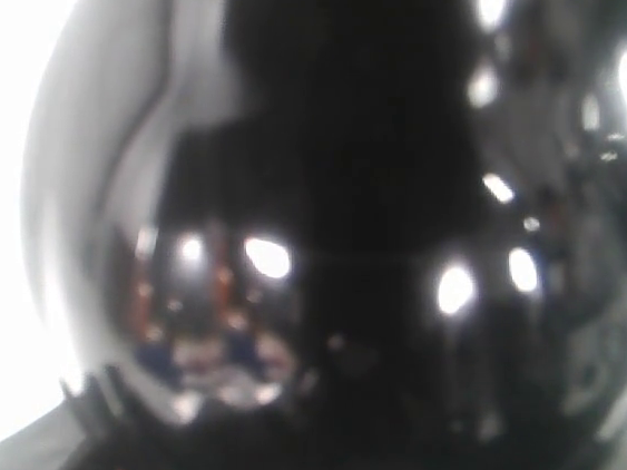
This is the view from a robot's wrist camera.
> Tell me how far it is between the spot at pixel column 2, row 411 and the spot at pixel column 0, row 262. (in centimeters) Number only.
8.2
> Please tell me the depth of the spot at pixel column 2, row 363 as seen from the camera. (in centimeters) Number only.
22.4
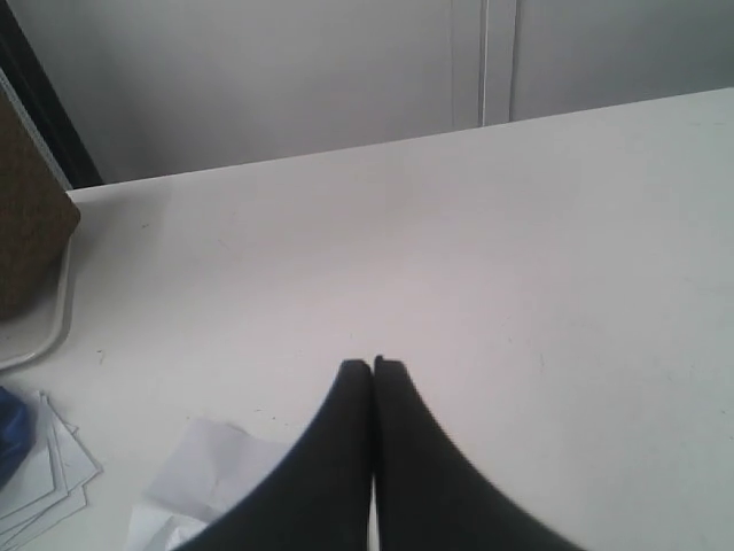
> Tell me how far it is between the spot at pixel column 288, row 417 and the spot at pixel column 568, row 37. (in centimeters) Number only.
92.3
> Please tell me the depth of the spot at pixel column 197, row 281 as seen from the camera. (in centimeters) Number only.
57.6
